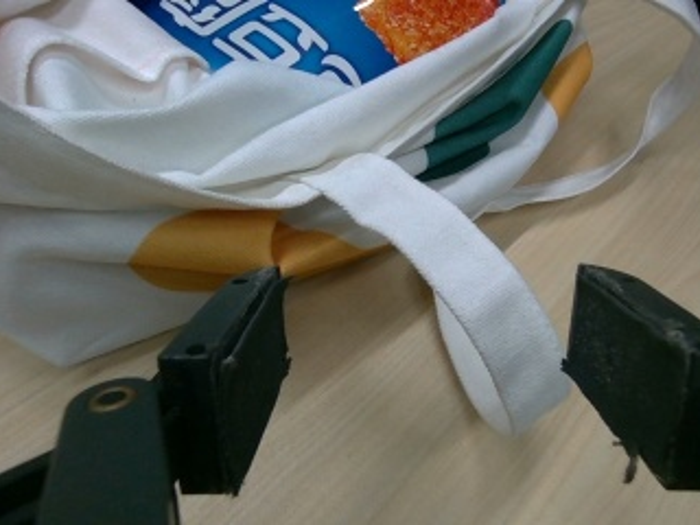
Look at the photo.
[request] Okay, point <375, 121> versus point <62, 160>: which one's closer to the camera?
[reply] Point <62, 160>
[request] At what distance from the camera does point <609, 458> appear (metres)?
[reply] 0.172 metres
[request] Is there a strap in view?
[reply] Yes
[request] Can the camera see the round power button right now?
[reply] No
